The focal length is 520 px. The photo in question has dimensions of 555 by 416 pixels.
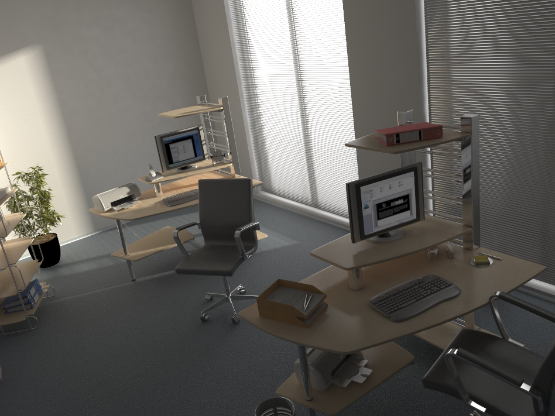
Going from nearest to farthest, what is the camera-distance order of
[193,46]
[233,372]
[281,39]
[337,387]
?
[337,387] < [233,372] < [281,39] < [193,46]

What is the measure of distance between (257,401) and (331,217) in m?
2.85

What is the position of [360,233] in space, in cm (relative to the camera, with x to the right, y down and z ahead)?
(49, 15, 307)

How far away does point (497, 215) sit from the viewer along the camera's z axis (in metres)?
4.09

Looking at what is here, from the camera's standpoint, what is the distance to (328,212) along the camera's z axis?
5.97m

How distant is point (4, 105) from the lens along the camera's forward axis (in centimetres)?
566

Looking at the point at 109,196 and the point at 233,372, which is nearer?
the point at 233,372

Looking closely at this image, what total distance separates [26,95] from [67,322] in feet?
9.01

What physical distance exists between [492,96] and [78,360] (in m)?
3.68

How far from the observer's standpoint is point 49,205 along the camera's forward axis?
570 cm

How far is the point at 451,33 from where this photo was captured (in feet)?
12.8

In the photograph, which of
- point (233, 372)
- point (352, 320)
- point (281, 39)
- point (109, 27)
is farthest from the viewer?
point (109, 27)

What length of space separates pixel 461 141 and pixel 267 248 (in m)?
2.76

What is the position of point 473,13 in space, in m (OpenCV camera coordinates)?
(1.40, -1.38, 3.70)

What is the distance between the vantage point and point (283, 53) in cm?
559

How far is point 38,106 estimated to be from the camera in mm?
5863

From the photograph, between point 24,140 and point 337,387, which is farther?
point 24,140

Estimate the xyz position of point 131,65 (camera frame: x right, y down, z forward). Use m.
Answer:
(-1.81, -1.77, 6.38)

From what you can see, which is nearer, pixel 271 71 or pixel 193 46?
pixel 271 71

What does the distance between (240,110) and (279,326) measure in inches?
168

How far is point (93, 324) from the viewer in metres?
4.45

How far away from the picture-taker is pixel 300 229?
227 inches

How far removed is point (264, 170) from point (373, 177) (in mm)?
3750
